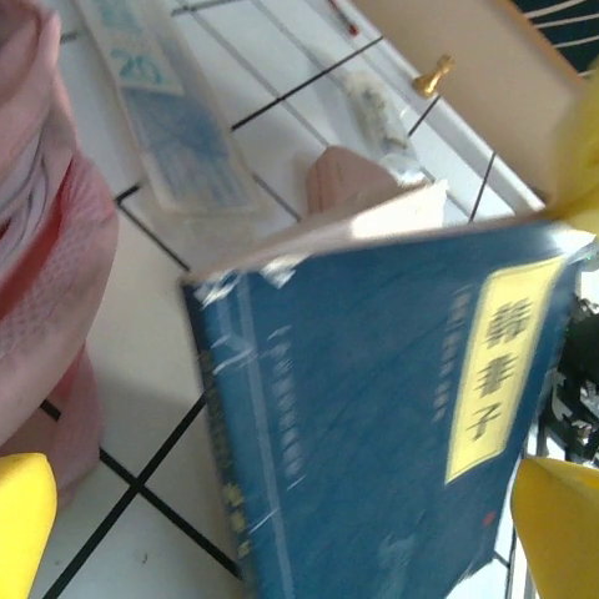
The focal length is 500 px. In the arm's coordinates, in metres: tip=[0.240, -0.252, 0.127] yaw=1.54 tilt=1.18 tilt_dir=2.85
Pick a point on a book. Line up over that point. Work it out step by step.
Book: pixel (377, 426)
Spot straight below the gripper: (105, 567)
Error right in the picture: about 0.052 m
Error up in the picture: about 0.032 m
Picture right, in the arm's axes = (cos(yaw), sin(yaw)) = (cos(1.54), sin(1.54)) = (0.031, 1.000)
Picture up, in the arm's axes = (-sin(yaw), cos(yaw)) = (-1.000, 0.031)
Move = error right * picture right + error up * picture up = 0.052 * (0.031, 1.000) + 0.032 * (-1.000, 0.031) = (-0.030, 0.053) m
Goal = tip + move = (0.240, -0.252) + (-0.030, 0.053) = (0.210, -0.199) m
Distance to move = sqrt((-0.030)^2 + 0.053^2) = 0.061 m
Already lined up (within 0.02 m)? 0.061 >= 0.02, so no
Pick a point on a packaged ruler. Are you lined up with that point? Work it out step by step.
Packaged ruler: pixel (171, 125)
Spot straight below the gripper: (105, 567)
Error right in the picture: about -0.013 m, ignoring height (the point only appears right of the landing spot because of the viewpoint)
Error up in the picture: about 0.237 m
Picture right, in the arm's axes = (cos(yaw), sin(yaw)) = (cos(1.54), sin(1.54)) = (0.031, 1.000)
Picture up, in the arm's axes = (-sin(yaw), cos(yaw)) = (-1.000, 0.031)
Move = error right * picture right + error up * picture up = -0.013 * (0.031, 1.000) + 0.237 * (-1.000, 0.031) = (-0.237, -0.006) m
Goal = tip + move = (0.240, -0.252) + (-0.237, -0.006) = (0.003, -0.258) m
Distance to move = sqrt((-0.237)^2 + (-0.006)^2) = 0.237 m
Lined up (within 0.02 m)? 0.237 >= 0.02, so no
